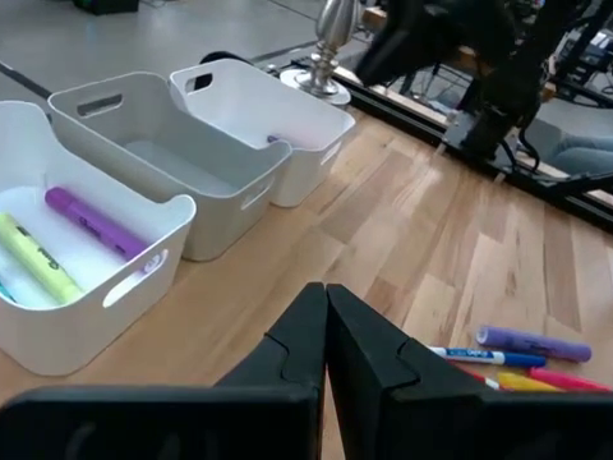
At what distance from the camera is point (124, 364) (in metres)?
0.28

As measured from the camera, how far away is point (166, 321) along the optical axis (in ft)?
1.02

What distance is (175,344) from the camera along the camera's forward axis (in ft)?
0.98

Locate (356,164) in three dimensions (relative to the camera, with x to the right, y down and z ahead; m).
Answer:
(0.072, -0.095, 0.604)

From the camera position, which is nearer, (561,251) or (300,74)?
(561,251)

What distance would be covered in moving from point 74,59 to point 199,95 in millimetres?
2451

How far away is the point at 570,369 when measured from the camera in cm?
40.9

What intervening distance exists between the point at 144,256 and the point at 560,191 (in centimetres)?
68.7

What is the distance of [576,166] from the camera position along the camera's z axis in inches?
72.05

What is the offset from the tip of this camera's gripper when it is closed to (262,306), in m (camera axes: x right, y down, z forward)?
(-0.044, 0.045, 0.243)

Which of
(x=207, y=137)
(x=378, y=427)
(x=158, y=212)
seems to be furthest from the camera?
(x=207, y=137)

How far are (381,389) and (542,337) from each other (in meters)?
0.42

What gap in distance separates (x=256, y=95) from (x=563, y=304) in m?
0.46

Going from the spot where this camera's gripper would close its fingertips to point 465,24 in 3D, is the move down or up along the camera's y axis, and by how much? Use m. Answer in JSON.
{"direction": "up", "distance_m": 0.167}

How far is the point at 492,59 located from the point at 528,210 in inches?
16.29

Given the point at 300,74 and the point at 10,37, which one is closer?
the point at 300,74

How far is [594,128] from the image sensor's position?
2087 mm

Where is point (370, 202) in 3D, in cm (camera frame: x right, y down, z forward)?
(8.2, -3.5, 53.4)

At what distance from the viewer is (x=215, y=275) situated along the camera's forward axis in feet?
1.19

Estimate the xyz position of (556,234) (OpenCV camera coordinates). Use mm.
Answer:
(372, 7, 626)

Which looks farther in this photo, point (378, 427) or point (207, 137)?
point (207, 137)

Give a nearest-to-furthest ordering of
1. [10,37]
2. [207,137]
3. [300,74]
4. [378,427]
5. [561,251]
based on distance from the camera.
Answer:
[378,427]
[207,137]
[561,251]
[300,74]
[10,37]

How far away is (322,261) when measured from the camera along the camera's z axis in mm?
420

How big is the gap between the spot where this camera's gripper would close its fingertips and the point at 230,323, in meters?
0.24

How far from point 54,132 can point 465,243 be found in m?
0.47

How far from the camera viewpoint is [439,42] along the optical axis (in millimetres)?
335

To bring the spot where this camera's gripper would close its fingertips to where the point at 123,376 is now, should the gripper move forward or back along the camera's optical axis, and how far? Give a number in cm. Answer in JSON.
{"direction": "forward", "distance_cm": 16.1}
